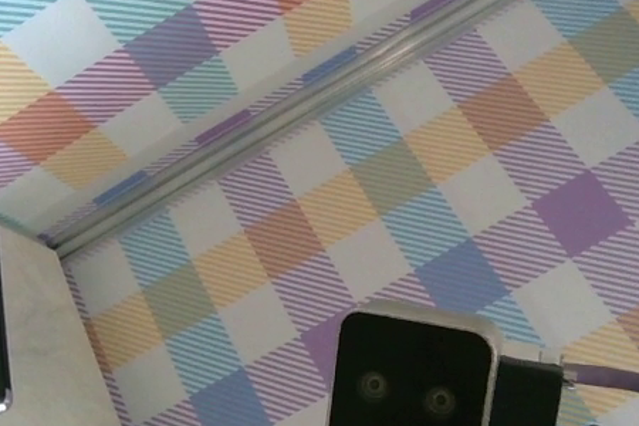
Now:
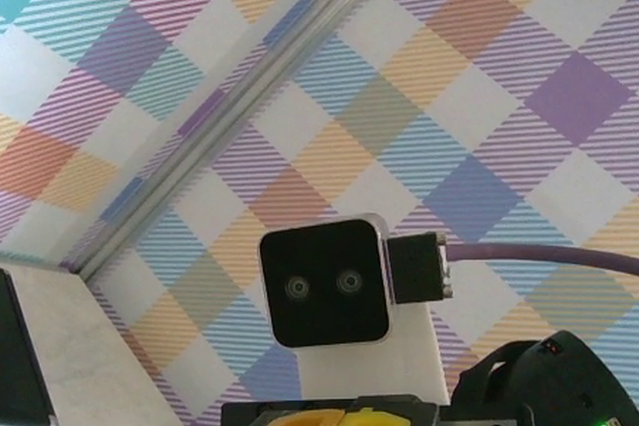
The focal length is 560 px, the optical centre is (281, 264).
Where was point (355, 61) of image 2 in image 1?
[383, 121]
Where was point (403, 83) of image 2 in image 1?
[424, 154]
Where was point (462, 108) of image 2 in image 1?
[473, 193]
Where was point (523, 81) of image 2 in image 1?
[535, 184]
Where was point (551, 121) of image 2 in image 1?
[552, 228]
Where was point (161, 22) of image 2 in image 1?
[215, 30]
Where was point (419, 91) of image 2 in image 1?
[436, 166]
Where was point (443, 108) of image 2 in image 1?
[455, 188]
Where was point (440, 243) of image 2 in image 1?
moved
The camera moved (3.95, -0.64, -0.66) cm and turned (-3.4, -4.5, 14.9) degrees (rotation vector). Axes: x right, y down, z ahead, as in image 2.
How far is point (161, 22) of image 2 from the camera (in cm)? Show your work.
In image 1: (215, 30)
Lens distortion: small
Corrected for the turn = (215, 30) rotated by (3.4, 4.5, -14.9) degrees = (195, 13)
Shift in x = 195 − 161 = 34 px
Pixels from centre = 195 − 281 = -86 px
Depth = (focal length × move right − pixels from centre × move ahead) ÷ shift = (560 × 3.95 − (-86) × (-0.66)) ÷ 34 = (2212 − 56.76) ÷ 34 = 2155.24 ÷ 34 = 63.4 cm
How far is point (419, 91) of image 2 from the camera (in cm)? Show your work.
In image 1: (436, 166)
Lens distortion: small
Corrected for the turn = (436, 166) rotated by (3.4, 4.5, -14.9) degrees = (450, 85)
Shift in x = 450 − 419 = 31 px
Pixels from centre = 450 − 281 = 169 px
Depth = (focal length × move right − pixels from centre × move ahead) ÷ shift = (560 × 3.95 − 169 × (-0.66)) ÷ 31 = (2212 − (-111.54)) ÷ 31 = 2323.54 ÷ 31 = 75.0 cm
